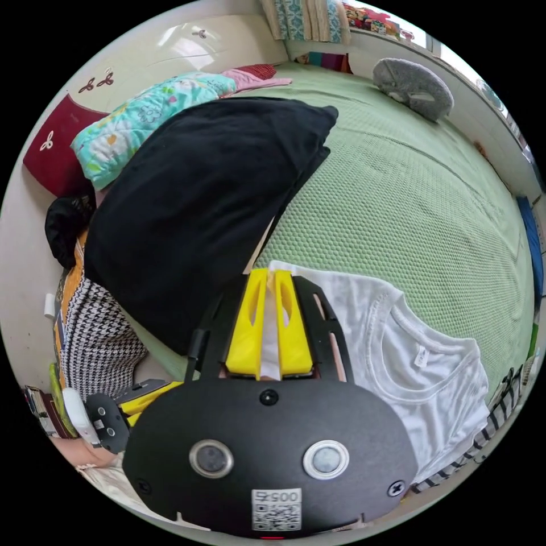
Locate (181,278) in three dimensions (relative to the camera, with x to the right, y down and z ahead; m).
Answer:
(-0.099, 0.005, 0.153)

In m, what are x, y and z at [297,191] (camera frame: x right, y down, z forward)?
(0.034, -0.124, 0.218)

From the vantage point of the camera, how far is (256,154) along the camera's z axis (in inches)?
5.42

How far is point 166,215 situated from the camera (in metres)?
0.143

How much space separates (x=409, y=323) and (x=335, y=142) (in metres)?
0.342

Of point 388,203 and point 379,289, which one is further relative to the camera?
point 388,203

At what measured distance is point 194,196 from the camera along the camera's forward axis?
14.2 centimetres

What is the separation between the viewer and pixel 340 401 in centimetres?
4.1

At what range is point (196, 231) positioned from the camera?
5.84 inches

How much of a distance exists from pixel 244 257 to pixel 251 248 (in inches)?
0.48

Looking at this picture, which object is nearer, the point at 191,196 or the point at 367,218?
the point at 191,196

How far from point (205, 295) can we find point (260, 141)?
7.00 inches

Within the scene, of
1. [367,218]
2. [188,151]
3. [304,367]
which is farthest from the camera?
[367,218]

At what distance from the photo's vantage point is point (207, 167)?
0.139 metres

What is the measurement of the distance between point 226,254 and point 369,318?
18.2 centimetres

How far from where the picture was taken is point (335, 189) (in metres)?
0.215

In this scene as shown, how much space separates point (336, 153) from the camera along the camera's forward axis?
0.754 ft

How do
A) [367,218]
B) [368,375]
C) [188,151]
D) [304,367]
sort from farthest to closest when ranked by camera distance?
[367,218] → [368,375] → [188,151] → [304,367]

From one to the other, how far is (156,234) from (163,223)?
0.015 m

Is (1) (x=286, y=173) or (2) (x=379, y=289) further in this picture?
(2) (x=379, y=289)

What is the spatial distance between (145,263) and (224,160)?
0.144 m

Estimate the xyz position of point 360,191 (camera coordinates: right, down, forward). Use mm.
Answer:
(135, -130, 210)

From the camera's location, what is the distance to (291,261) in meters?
0.204
